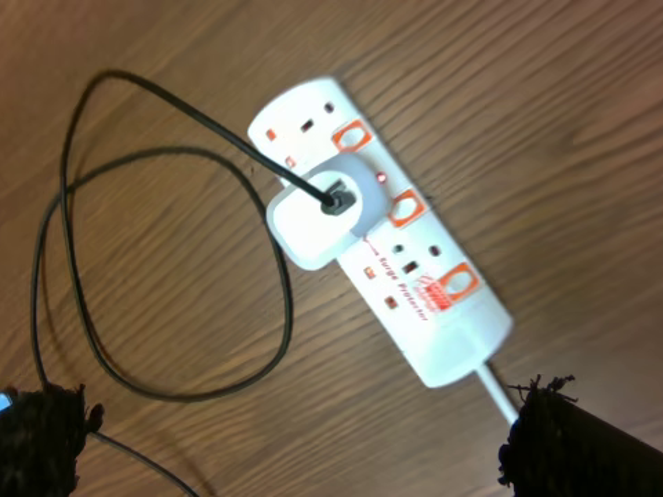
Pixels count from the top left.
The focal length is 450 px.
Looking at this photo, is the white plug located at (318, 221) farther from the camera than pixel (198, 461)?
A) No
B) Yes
A) No
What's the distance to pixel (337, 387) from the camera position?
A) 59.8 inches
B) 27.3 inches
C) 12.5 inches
C) 12.5 inches
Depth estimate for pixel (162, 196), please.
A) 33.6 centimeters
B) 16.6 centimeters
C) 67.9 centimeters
A) 33.6 centimeters
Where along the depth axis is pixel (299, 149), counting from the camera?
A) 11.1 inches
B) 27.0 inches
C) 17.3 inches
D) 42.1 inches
A) 11.1 inches
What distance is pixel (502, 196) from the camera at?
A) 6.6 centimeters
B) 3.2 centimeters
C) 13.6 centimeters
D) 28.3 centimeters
D) 28.3 centimeters
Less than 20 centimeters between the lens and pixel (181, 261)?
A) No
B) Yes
A) No
